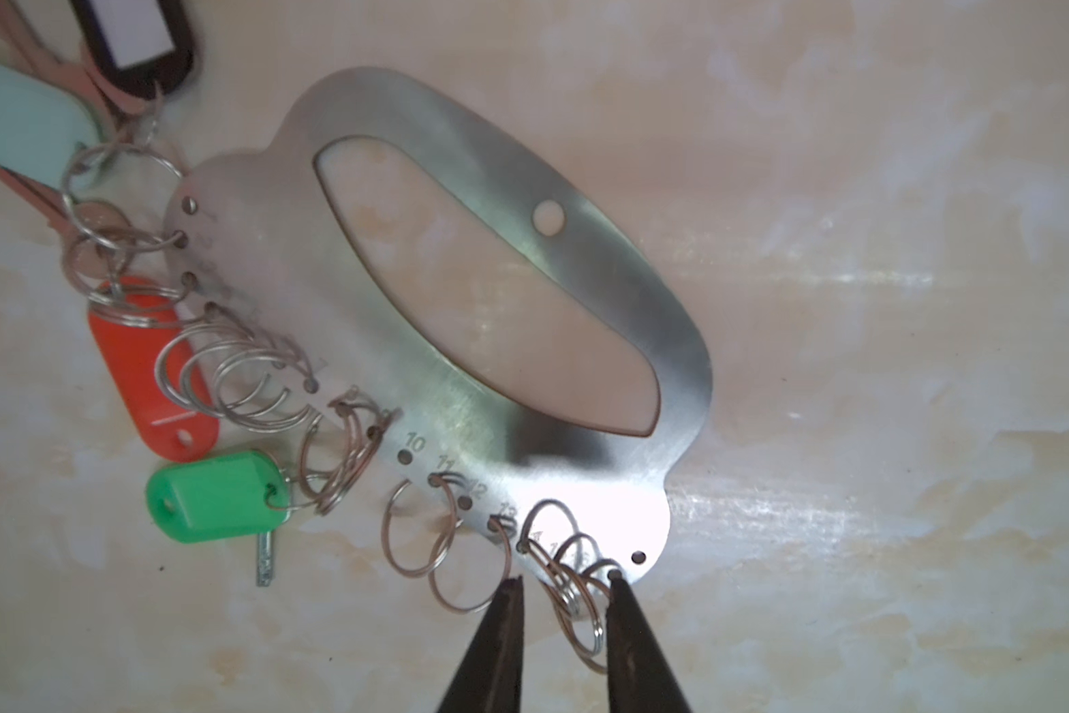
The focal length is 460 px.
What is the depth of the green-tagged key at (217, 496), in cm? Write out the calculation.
Actual size ≈ 2.2 cm
Opposite edges: (210, 459), (225, 538)
Size in pixels = sqrt((225 - 210)^2 + (538 - 459)^2) = 80 px
Distance = focal length * actual size / size in pixels = 460 * 2.2 / 80 = 12.7 cm
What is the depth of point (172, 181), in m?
0.117
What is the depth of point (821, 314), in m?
0.112
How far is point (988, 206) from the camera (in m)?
0.104
